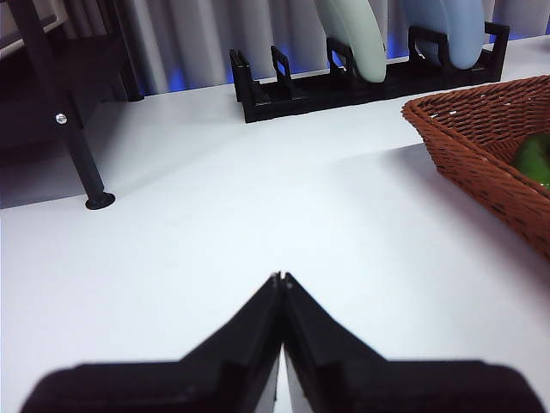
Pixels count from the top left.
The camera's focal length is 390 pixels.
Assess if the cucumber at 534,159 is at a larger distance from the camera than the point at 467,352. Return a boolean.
True
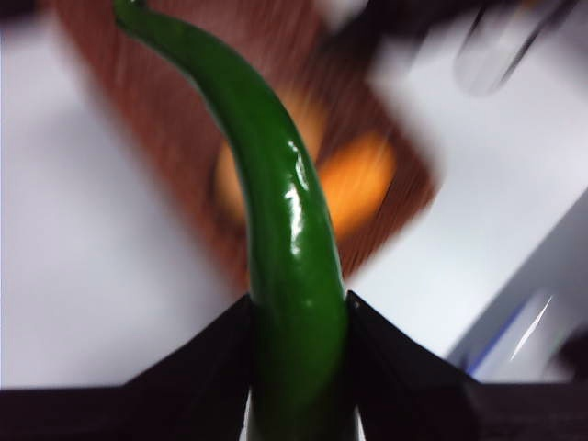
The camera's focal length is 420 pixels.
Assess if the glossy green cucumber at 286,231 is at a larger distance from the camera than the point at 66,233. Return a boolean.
False
